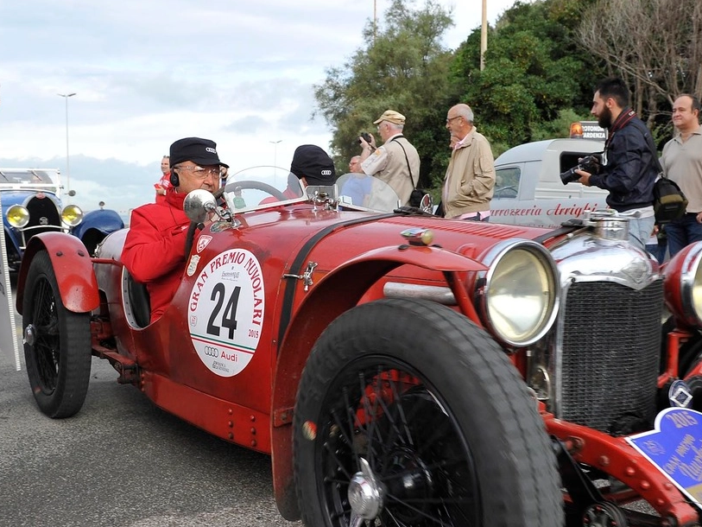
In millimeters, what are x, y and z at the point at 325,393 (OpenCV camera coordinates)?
(-63, 329, 2068)

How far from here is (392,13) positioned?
36.0 meters

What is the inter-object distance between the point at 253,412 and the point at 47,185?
1737cm

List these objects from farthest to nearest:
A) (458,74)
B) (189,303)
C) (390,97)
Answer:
(390,97)
(458,74)
(189,303)

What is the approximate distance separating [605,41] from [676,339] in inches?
790

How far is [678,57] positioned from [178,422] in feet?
59.2

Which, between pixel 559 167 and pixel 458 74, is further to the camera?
pixel 458 74

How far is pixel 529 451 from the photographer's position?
1.65 meters

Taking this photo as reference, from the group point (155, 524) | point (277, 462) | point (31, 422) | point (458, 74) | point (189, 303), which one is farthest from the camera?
point (458, 74)

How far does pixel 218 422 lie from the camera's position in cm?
314

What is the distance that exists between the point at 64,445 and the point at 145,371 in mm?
513

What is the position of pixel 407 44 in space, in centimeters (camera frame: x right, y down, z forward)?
(233, -903, 3389)

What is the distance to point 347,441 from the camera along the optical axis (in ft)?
6.82

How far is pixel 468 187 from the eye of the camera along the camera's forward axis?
243 inches

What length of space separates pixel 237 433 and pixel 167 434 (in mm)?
1053

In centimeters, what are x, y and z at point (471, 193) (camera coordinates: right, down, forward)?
(91, -52, 619)

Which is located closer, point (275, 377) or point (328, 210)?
point (275, 377)

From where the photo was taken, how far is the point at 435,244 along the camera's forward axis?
2.47 meters

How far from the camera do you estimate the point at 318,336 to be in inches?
96.2

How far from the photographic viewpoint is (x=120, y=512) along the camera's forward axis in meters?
2.95

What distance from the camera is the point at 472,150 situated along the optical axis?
6.11 m

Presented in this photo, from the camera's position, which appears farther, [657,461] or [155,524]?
[155,524]

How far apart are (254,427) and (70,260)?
177cm
